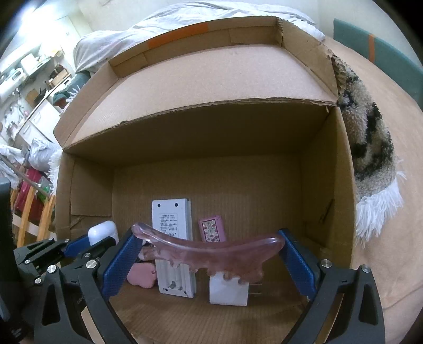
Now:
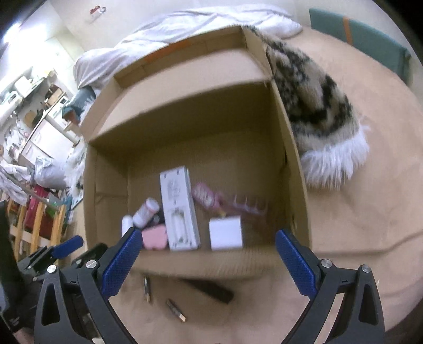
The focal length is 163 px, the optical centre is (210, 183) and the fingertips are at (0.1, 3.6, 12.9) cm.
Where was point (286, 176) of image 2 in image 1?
[316, 231]
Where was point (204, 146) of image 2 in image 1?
[214, 170]
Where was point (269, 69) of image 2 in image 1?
[331, 84]
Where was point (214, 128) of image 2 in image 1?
[231, 150]
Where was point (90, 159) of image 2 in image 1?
[64, 170]
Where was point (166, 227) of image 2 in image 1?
[155, 267]
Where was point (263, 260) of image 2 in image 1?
[271, 333]
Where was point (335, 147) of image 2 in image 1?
[371, 196]
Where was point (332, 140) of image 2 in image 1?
[368, 186]
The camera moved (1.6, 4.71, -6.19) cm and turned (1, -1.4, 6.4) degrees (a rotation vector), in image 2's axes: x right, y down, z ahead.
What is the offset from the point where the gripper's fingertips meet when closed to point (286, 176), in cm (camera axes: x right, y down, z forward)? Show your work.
Match in image 1: (316, 231)
Lens distortion: too large to triangulate
Depth ≈ 17.3 cm
Right of the camera ≈ 8.8 cm
Down from the camera ≈ -0.9 cm
From the fingertips = (right, down, depth) - fingertips = (8.8, -0.9, 17.3) - (0.1, 3.6, 12.9) = (8.7, -4.5, 4.4) cm
If I closed now, would that point be between the fingertips? no
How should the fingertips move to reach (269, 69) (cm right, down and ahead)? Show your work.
Match in image 1: (331, 84)
Lens distortion: too large to triangulate
Depth ≈ 13.4 cm
Right of the camera ≈ 6.3 cm
Down from the camera ≈ -12.2 cm
From the fingertips = (right, down, depth) - fingertips = (6.3, -12.2, 13.4) - (0.1, 3.6, 12.9) = (6.2, -15.8, 0.5) cm
If I closed now, would that point be between the fingertips? no
